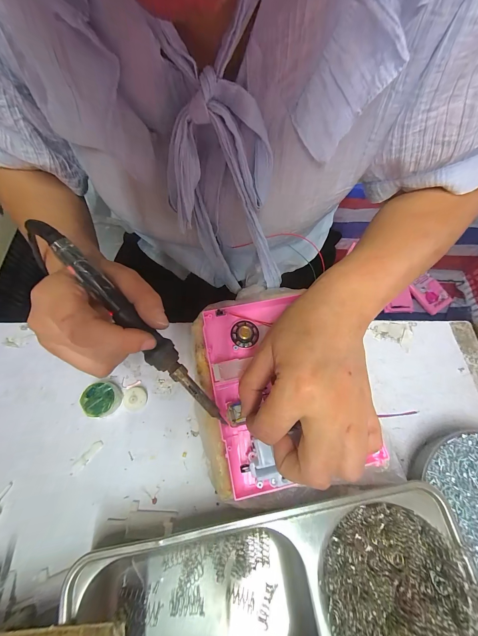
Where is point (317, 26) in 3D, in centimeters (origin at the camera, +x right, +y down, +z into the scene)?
(4.4, -16.4, 13.7)

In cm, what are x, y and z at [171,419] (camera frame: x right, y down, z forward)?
(-6.9, 10.3, 24.8)

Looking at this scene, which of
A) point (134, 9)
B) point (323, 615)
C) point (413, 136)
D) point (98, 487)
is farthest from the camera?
point (98, 487)

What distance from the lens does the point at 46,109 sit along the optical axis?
0.618 feet

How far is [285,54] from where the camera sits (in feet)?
0.479

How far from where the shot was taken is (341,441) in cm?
14.7

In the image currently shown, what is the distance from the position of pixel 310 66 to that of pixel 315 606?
356 millimetres

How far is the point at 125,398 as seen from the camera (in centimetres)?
25.1

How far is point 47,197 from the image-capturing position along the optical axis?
27.9 cm

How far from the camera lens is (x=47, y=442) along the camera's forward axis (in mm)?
236

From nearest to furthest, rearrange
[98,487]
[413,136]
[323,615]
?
1. [323,615]
2. [413,136]
3. [98,487]

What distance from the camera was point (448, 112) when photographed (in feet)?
0.573

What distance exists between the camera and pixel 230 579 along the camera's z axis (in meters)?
0.196

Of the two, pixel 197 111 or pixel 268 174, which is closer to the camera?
pixel 197 111

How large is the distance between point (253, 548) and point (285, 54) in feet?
1.156

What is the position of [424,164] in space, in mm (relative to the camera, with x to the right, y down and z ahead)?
(155, -129, 205)

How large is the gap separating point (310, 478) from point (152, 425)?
16.5 centimetres

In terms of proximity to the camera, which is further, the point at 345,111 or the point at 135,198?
the point at 135,198

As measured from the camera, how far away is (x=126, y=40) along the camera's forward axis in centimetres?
13.9

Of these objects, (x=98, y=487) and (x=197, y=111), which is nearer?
(x=197, y=111)

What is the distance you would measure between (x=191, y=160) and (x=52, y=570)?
1.123ft

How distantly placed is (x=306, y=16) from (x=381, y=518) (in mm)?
329

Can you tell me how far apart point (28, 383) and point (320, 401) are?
0.949ft
